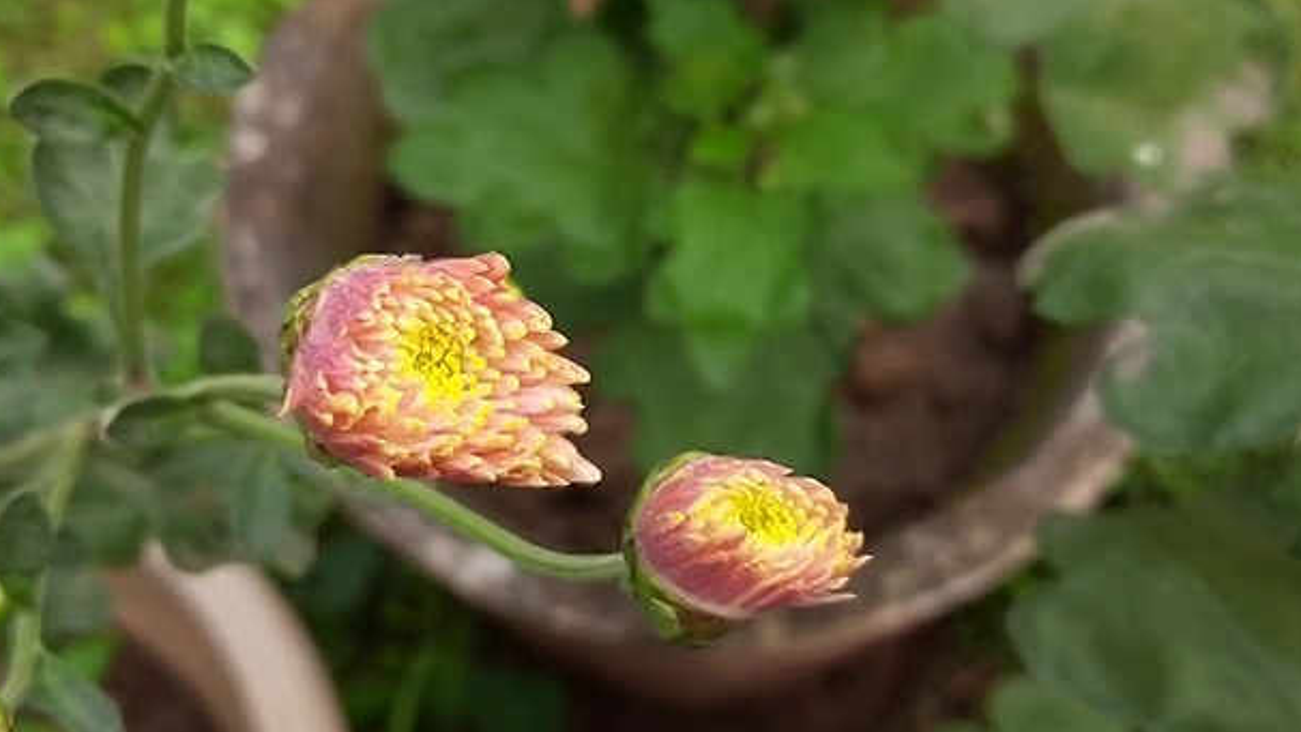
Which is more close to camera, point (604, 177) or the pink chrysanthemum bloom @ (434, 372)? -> the pink chrysanthemum bloom @ (434, 372)
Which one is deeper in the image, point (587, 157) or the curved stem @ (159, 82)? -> point (587, 157)
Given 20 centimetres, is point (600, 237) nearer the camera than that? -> no
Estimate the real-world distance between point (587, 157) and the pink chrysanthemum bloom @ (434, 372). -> approximately 19.7 centimetres
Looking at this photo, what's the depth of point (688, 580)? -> approximately 30.3 centimetres
